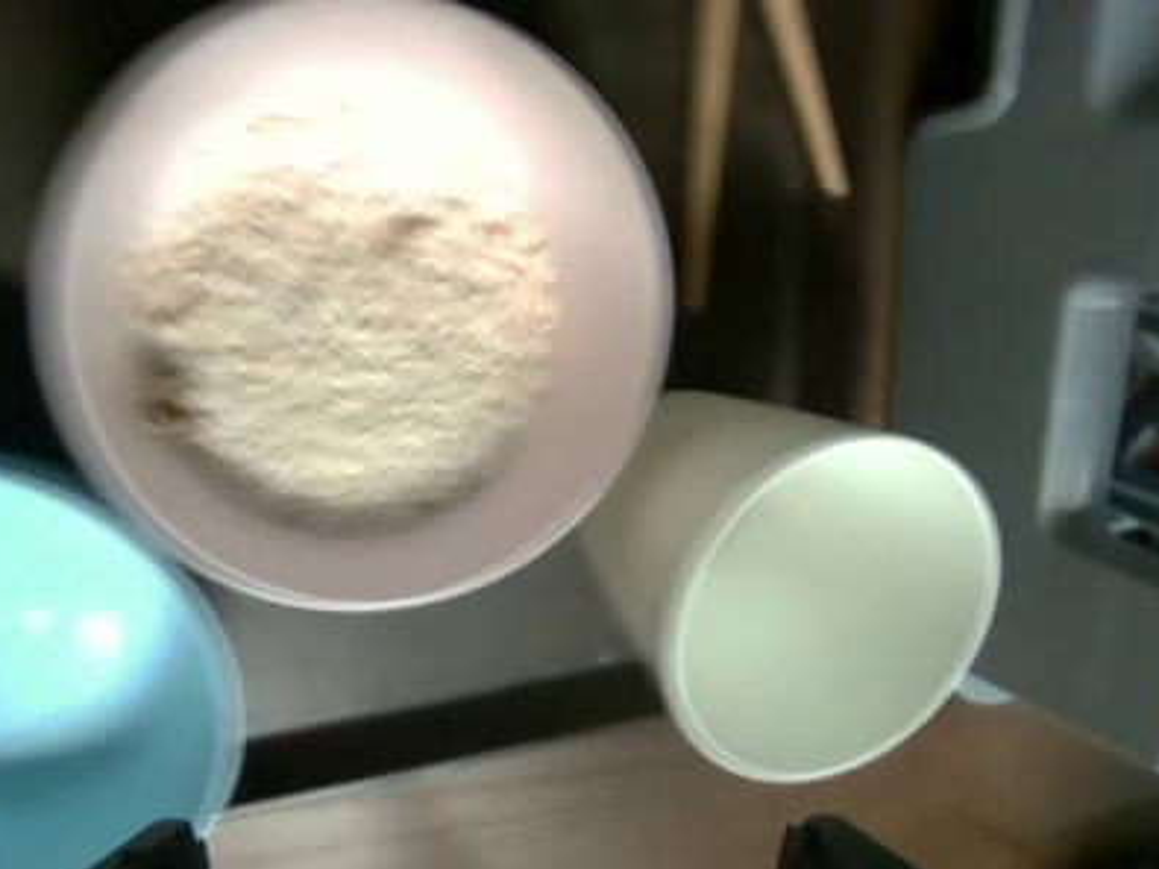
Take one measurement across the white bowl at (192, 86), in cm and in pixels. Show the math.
Actual size: about 12.3 cm
Edge pixels: (33, 305), (670, 305)
Size in pixels = 670 - 33 = 637 px
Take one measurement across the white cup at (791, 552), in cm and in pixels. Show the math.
Actual size: about 7.5 cm
Edge pixels: (739, 774), (824, 418)
Size in pixels = sqrt((824 - 739)^2 + (774 - 418)^2) = 366 px
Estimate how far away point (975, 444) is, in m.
0.252
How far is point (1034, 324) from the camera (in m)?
0.225
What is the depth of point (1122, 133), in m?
0.194
